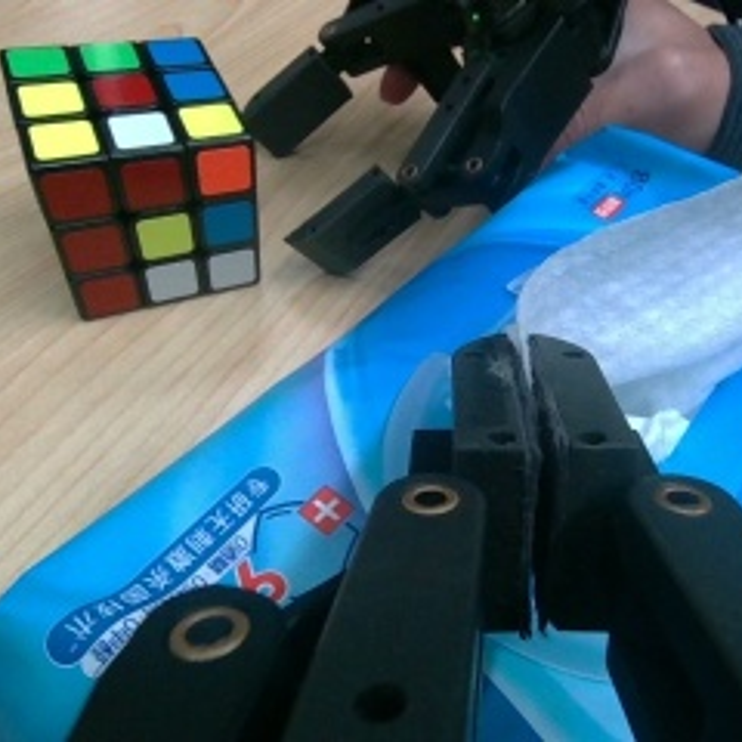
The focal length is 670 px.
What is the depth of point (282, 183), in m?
0.260
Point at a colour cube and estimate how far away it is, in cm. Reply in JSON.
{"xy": [137, 146], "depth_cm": 17.2}
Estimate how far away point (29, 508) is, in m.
0.167
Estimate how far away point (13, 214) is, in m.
0.225
